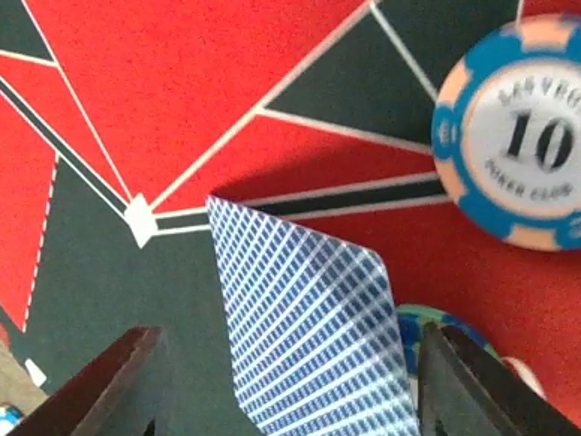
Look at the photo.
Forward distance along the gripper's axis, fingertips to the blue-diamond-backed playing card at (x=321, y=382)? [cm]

2.8 cm

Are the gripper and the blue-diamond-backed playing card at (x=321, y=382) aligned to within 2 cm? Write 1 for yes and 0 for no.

0

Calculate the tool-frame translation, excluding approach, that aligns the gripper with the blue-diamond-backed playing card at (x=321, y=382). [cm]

0.7 cm to the right, then 3.4 cm down

